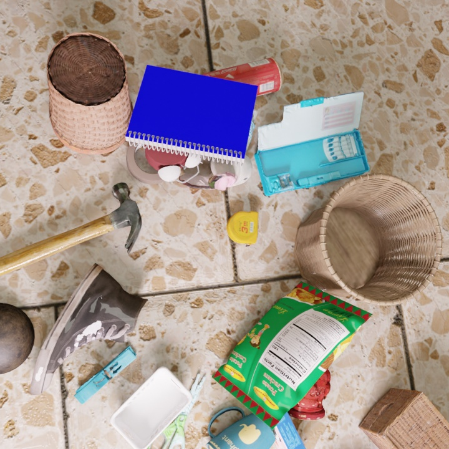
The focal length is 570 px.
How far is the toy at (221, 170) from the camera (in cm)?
109.7
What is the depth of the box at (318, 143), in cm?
113.7
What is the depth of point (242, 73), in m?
1.085
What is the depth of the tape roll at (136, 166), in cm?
107.4
